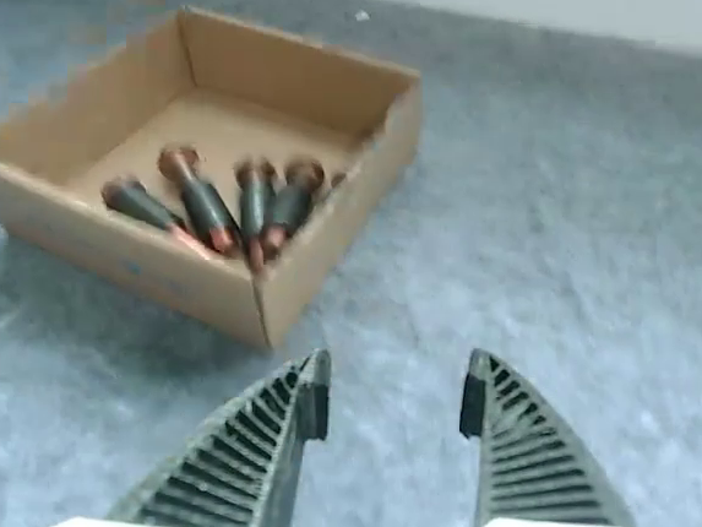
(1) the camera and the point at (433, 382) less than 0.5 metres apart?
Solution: Yes.
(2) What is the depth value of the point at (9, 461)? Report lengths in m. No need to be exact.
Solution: 0.20 metres or so.
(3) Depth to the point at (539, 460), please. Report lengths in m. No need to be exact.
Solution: The camera is 0.09 metres from the point at (539, 460).
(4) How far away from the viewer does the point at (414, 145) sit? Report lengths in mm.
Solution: The camera is 303 millimetres from the point at (414, 145).
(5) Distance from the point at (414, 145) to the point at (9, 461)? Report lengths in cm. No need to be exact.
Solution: That's roughly 23 centimetres.
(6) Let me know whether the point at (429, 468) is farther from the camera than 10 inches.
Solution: No.
